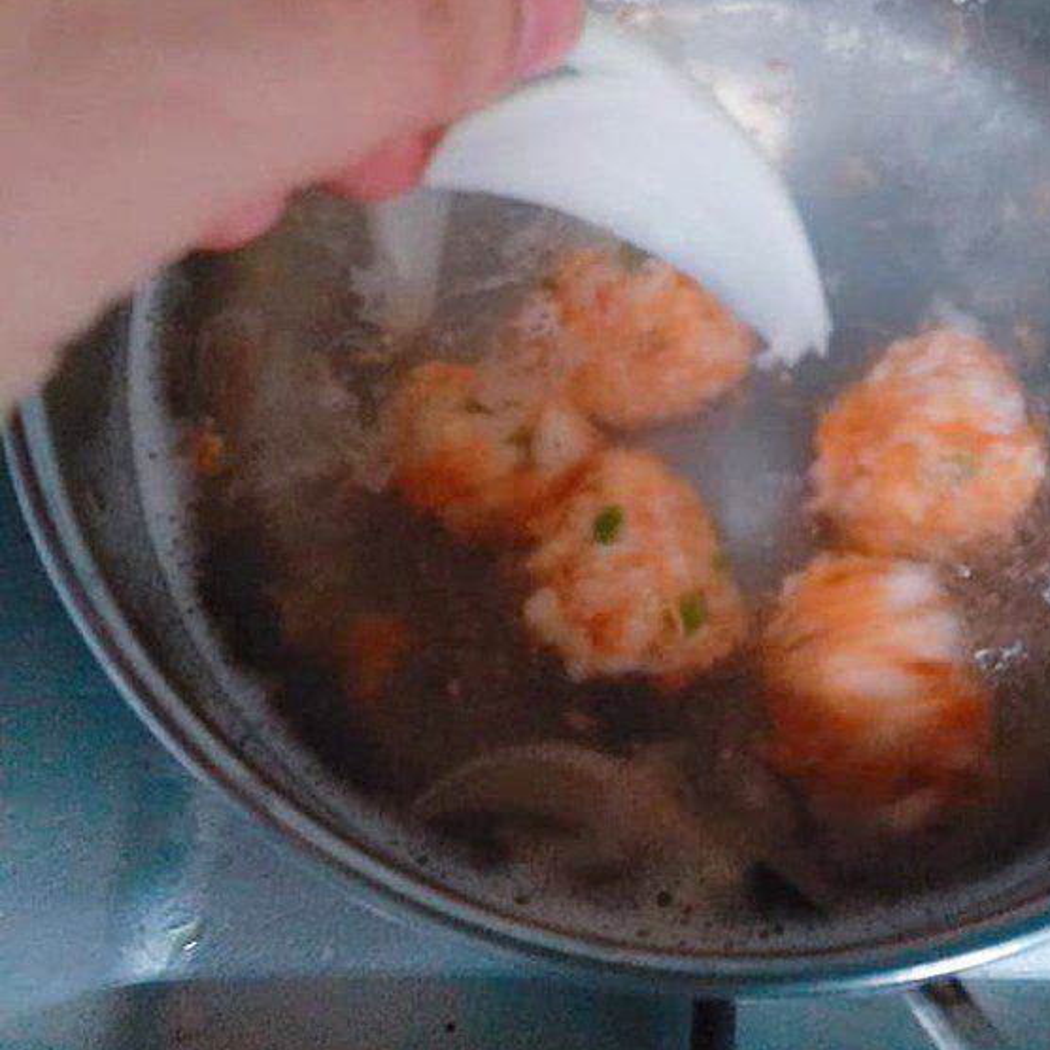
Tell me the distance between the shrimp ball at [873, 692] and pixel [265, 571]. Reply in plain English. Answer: About 9.7 cm apart.
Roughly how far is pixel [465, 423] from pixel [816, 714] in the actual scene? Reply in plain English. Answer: Looks like 7.0 cm.
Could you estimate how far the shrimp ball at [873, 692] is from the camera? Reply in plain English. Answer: Close to 34.2 cm.
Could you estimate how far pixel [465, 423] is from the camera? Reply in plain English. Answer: 35.8 cm from the camera.
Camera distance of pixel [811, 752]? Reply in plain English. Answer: Estimated at 34.3 cm.
